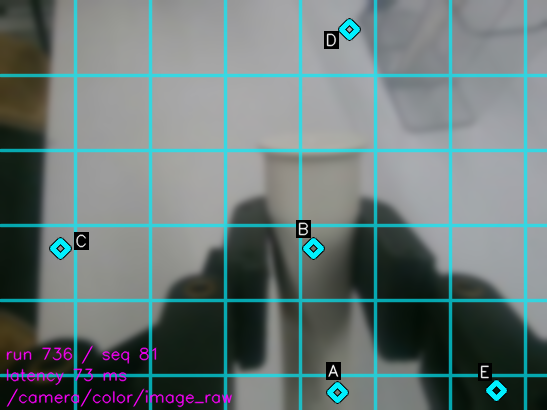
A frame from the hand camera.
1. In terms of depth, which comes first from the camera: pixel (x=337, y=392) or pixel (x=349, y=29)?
pixel (x=337, y=392)
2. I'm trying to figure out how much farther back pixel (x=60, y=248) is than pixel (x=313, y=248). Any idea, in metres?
about 0.123 meters
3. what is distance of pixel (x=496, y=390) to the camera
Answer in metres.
about 0.048 meters
